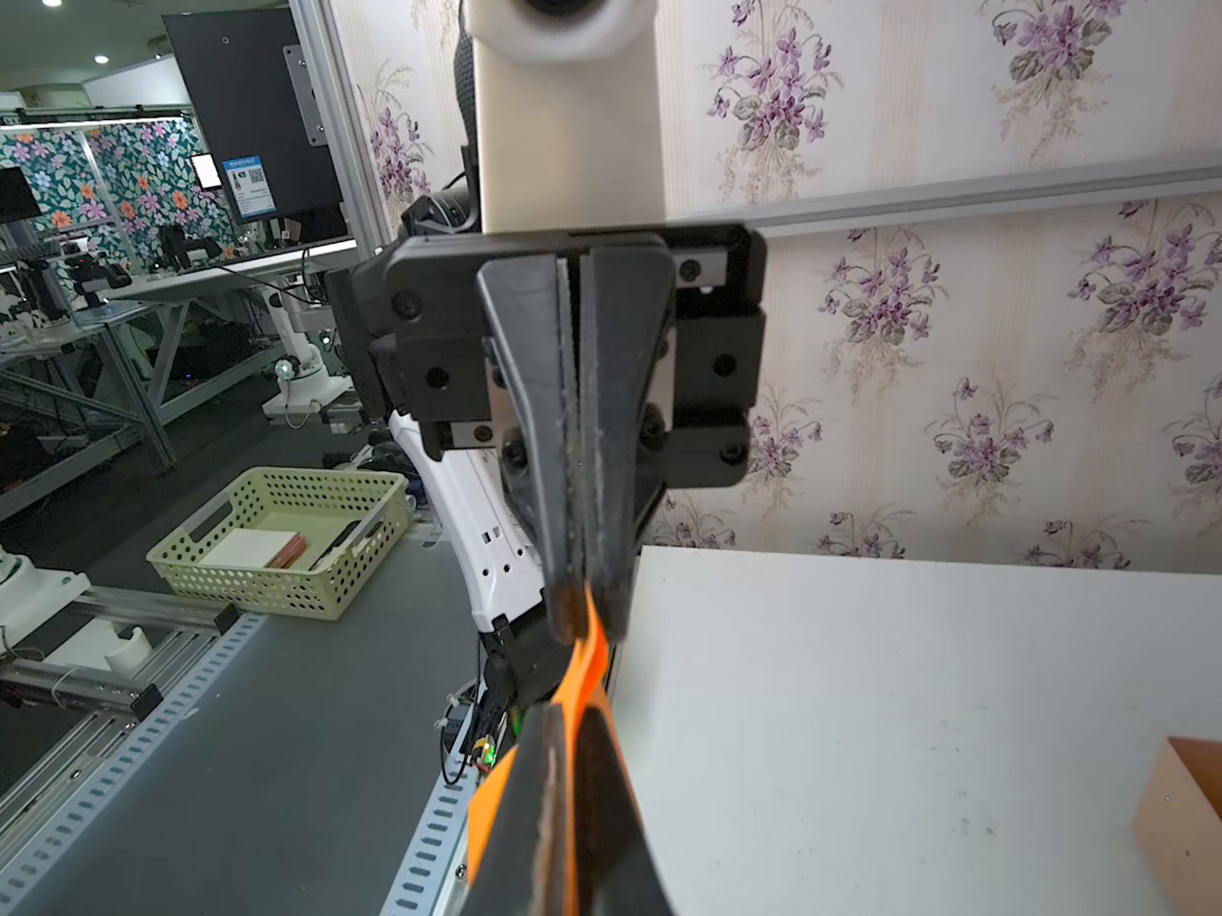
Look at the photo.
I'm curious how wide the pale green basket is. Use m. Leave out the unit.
0.319
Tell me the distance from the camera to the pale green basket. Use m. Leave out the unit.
0.924
